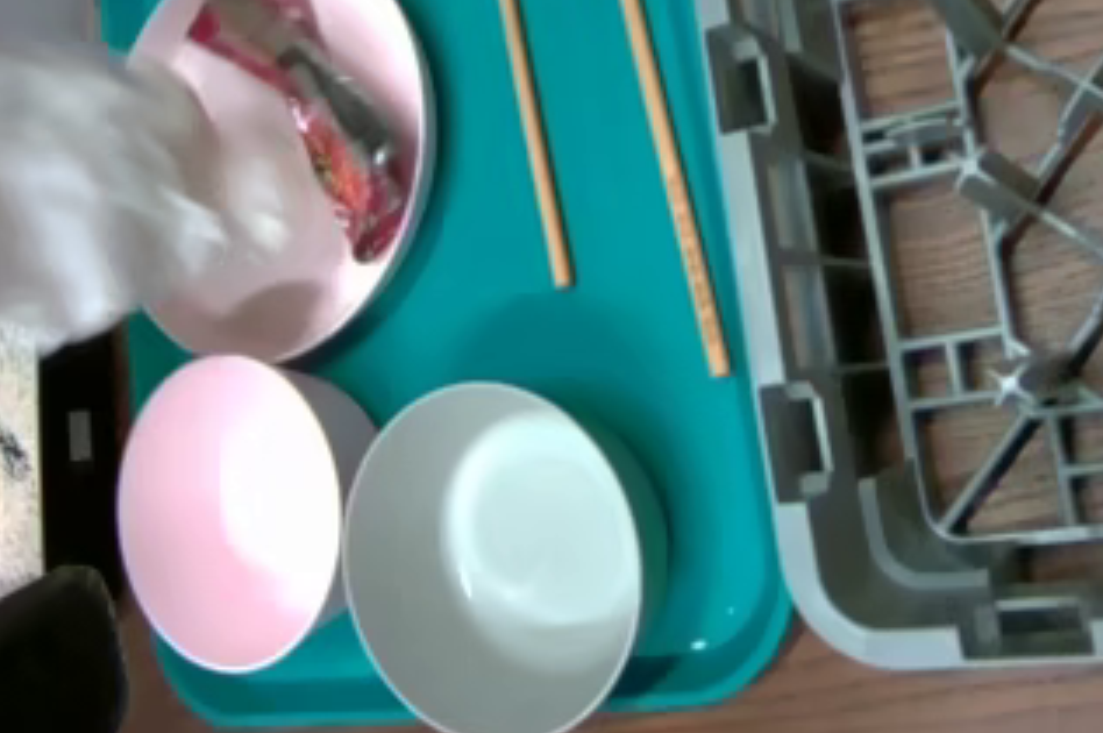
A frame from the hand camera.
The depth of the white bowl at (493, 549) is 43 centimeters.
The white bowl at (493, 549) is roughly 11 centimeters across.
